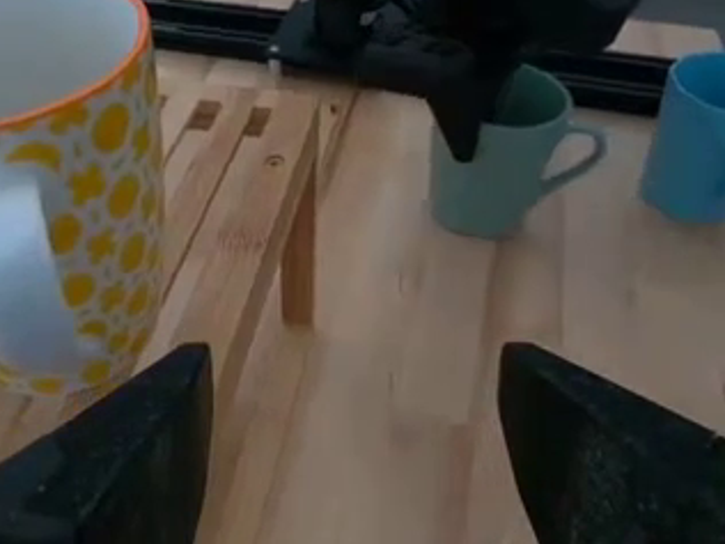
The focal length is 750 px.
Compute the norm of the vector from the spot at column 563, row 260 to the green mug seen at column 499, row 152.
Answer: 4.0 inches
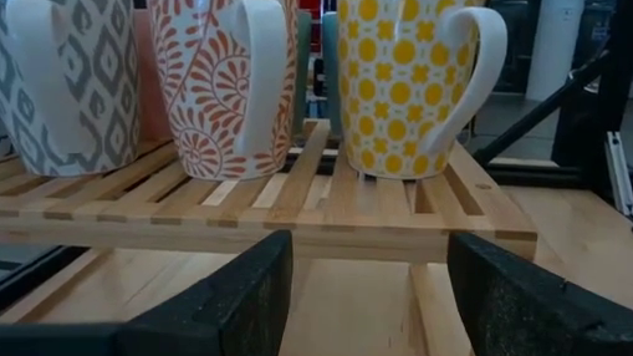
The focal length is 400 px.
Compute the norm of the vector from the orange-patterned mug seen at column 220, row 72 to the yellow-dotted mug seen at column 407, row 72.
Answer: 3.8 inches
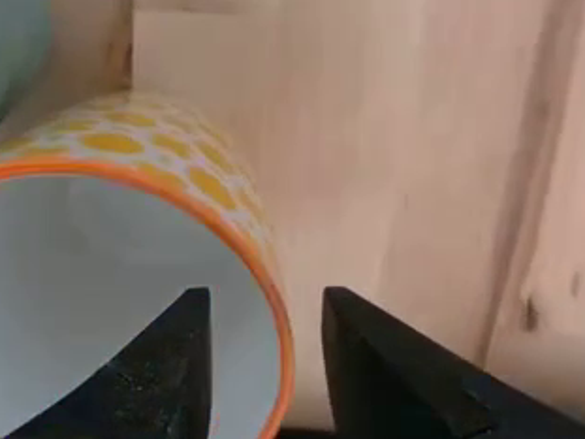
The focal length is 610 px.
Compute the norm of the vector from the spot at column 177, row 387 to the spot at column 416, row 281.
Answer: 6.9 inches
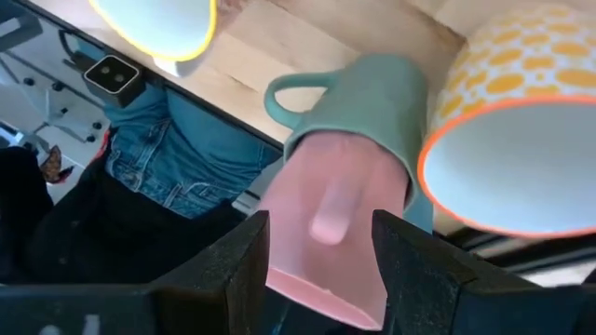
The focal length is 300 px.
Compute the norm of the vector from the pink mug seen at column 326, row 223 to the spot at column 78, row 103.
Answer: 122.8 inches
